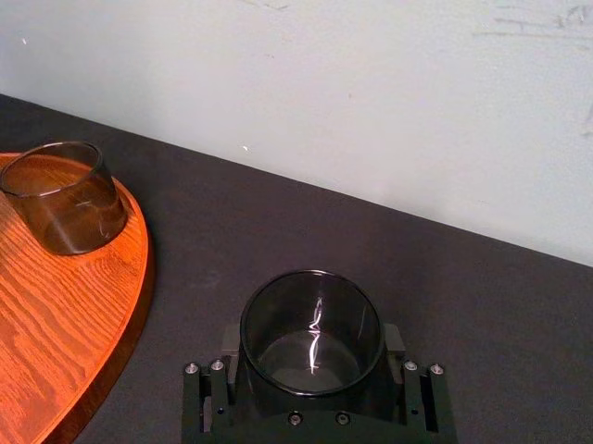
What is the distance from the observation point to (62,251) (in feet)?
0.906

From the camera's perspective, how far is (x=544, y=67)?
0.234 metres

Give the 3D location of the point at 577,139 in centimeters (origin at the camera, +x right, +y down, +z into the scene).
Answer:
(19.3, -6.1, 25.0)

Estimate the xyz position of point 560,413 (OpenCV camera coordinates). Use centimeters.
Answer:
(14.7, 10.4, 20.3)

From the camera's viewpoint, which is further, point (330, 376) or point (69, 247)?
point (69, 247)

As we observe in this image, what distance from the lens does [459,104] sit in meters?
0.269

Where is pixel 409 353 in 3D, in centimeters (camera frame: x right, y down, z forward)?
(7.0, 8.0, 22.9)

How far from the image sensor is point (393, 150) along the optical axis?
12.33 inches

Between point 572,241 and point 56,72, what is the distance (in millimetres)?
572

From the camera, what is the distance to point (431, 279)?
0.274 meters

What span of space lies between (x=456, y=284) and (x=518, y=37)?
6.71 inches

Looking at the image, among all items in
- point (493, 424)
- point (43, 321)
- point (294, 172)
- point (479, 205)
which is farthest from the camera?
point (294, 172)

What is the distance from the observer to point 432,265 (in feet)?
0.934

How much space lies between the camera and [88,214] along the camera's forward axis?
27.0 centimetres

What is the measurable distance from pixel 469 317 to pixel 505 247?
88mm

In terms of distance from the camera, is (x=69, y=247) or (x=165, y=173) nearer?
(x=69, y=247)

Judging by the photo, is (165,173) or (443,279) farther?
(165,173)

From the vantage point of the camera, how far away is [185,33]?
12.98 inches

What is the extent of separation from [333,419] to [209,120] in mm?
329

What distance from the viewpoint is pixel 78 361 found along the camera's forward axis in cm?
21.6

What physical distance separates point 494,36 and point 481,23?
0.012 meters

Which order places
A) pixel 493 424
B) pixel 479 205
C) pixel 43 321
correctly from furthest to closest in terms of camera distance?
1. pixel 479 205
2. pixel 43 321
3. pixel 493 424

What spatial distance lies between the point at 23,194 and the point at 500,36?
0.332m
